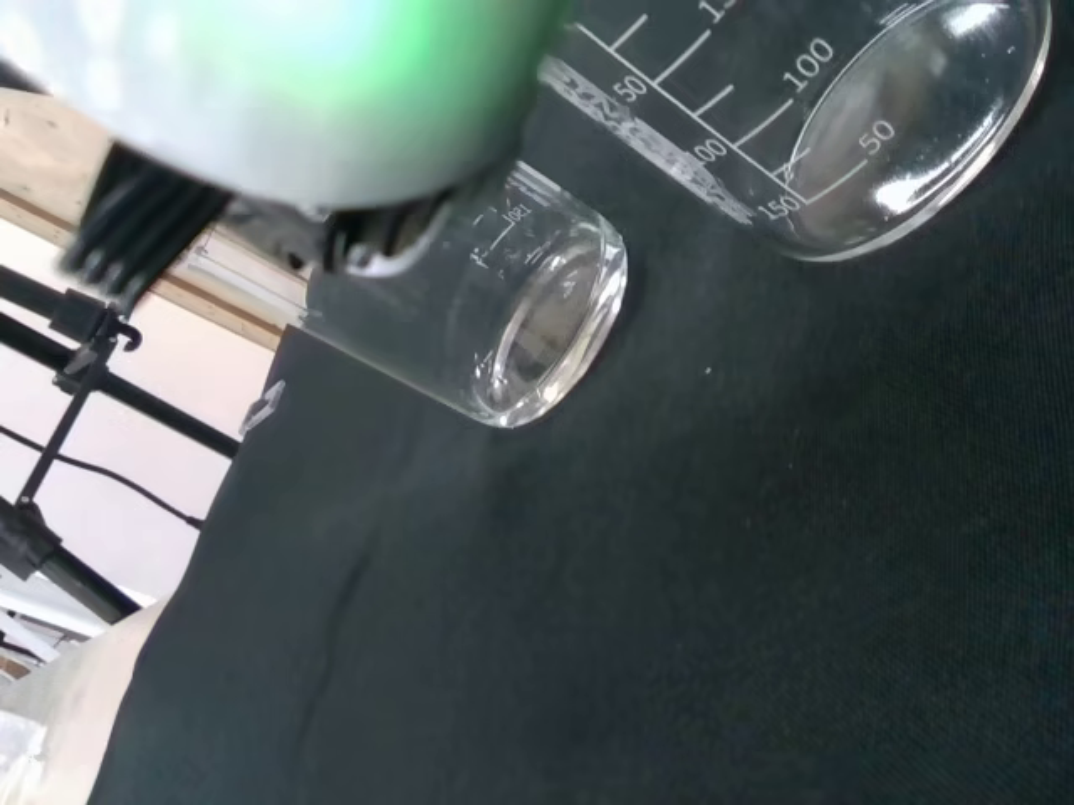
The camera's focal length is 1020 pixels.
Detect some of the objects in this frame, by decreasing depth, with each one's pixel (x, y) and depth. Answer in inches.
1. black metal stand: [27, 545], 24.2 in
2. clear glass beaker: [522, 289], 11.1 in
3. clear glass beaker: [828, 129], 6.2 in

